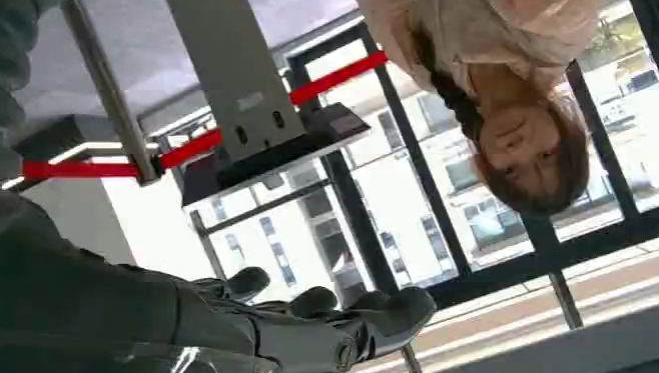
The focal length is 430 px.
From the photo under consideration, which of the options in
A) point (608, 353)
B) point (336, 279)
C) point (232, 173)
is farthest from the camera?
point (336, 279)

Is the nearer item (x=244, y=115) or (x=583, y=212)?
(x=244, y=115)

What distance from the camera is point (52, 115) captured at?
2.685 m

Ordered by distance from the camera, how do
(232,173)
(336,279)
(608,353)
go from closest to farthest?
(232,173) < (608,353) < (336,279)

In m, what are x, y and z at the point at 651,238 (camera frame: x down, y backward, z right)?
(0.362, -3.064, 2.229)

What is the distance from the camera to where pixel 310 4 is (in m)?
2.771

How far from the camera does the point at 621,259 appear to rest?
3.418 metres

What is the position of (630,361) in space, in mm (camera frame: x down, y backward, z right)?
(1111, -2783, 1900)

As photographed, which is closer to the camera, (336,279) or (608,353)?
(608,353)

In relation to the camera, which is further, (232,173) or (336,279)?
(336,279)

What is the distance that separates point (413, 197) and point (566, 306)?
56.29 inches

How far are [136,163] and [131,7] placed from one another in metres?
0.993

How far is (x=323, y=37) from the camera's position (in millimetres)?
3349

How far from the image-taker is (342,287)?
147.34 inches

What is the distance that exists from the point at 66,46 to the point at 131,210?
1.215 meters

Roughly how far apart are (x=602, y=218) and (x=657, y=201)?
1.220 ft

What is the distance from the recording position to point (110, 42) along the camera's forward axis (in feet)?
7.004

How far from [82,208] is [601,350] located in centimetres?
347.4

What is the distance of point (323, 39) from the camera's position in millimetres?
3375

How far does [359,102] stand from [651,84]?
6.895ft

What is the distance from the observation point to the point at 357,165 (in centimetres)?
367.5

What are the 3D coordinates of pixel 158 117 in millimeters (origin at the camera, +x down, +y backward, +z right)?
(-561, -3461, -1389)

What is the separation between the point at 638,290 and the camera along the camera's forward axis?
338.9cm
